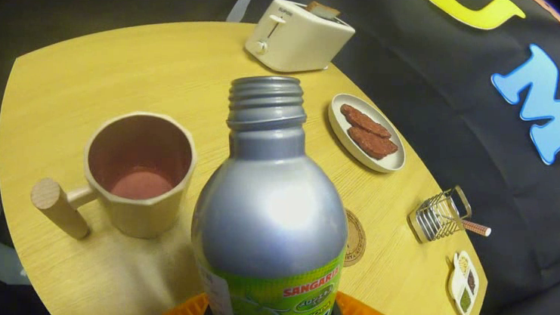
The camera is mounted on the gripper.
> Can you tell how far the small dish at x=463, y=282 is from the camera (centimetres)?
35
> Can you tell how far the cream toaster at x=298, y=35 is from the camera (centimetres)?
43
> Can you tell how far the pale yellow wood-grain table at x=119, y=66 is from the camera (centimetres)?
36
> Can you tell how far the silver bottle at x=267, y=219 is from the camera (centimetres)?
7
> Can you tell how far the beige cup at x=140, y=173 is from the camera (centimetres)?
23
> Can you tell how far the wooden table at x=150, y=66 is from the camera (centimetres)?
38
